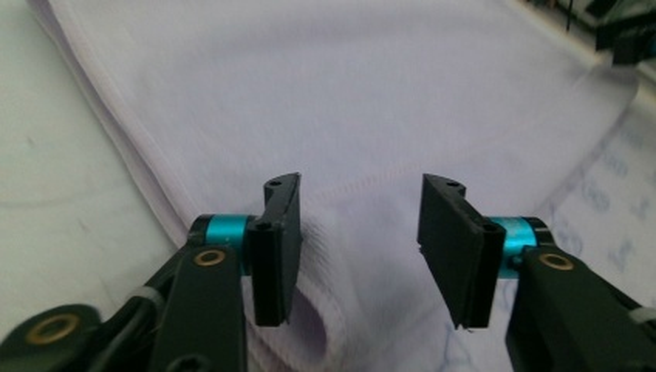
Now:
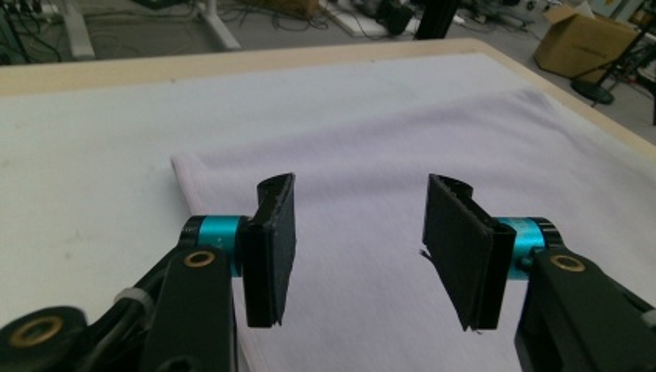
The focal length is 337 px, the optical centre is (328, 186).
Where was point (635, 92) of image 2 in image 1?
[552, 16]
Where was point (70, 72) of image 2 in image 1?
out of view
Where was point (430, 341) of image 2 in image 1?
[330, 135]
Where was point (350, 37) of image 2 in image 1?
out of view
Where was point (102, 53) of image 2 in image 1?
out of view
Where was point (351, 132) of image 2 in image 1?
out of view
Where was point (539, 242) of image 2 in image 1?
on the gripper
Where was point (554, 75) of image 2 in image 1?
out of view
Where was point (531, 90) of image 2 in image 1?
out of view
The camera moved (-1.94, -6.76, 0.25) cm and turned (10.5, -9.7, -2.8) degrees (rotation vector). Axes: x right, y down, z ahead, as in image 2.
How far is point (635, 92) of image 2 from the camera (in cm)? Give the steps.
Same point in image 1: (552, 16)
Lens distortion: small
Corrected for the turn = (552, 16) rotated by (-10.5, 9.7, 2.8) degrees = (631, 83)
Parallax in y = 83 - 92 = -9 px, too small to triangulate
Depth by eye: about 232.8 cm
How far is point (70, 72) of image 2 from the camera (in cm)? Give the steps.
Same point in image 1: out of view, so can't triangulate
Depth by eye: about 26.8 cm
